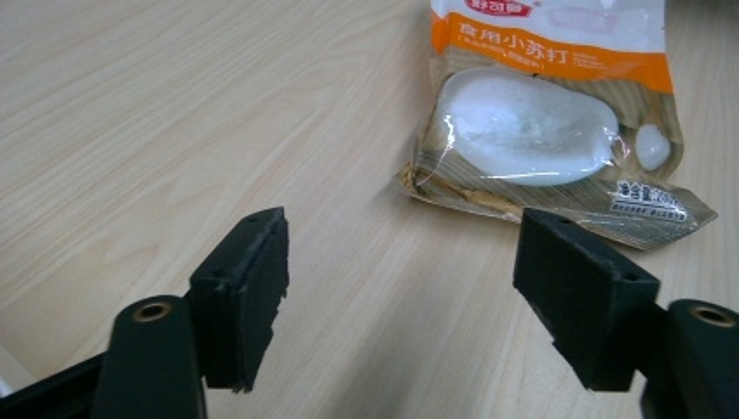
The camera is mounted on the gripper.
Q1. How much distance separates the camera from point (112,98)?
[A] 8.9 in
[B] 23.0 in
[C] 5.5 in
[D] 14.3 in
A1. [A]

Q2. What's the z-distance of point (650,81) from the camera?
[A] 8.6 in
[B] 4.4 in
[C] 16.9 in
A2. [A]

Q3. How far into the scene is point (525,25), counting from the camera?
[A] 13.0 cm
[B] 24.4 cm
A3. [B]

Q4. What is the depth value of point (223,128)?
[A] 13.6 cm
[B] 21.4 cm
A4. [B]

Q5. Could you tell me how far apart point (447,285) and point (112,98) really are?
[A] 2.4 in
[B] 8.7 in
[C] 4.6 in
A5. [B]

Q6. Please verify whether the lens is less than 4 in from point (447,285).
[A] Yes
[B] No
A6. [B]

